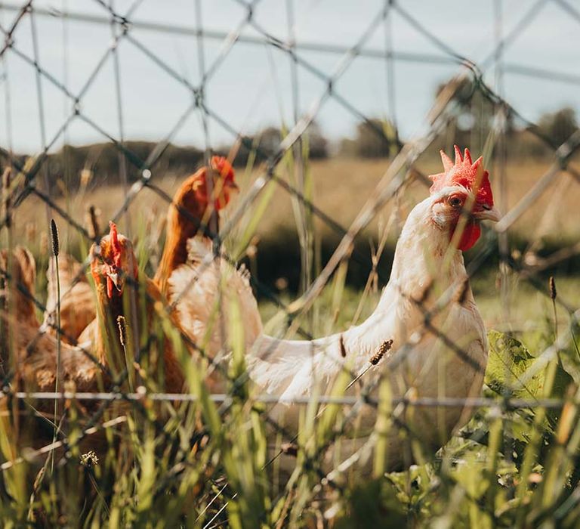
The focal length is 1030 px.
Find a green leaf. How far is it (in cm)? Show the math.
Position in the image: (510, 367)
Endpoints: (490, 330), (528, 397)
Size in the image = √((528 − 490)² + (397 − 330)²) = 77 px
True size ≈ 7.0 cm
Depth = focal length × true size / size in the image = 1030 × 7.0 / 77 = 93.6 cm
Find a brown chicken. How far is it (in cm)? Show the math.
Position in the image: (171, 259)
Endpoints: (44, 326), (232, 176)
Size in the image = √((232 − 44)² + (326 − 176)²) = 241 px
True size ≈ 32.9 cm
Depth = focal length × true size / size in the image = 1030 × 32.9 / 241 = 140.6 cm
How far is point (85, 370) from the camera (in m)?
1.133
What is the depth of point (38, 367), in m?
1.136
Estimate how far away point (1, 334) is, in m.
1.084
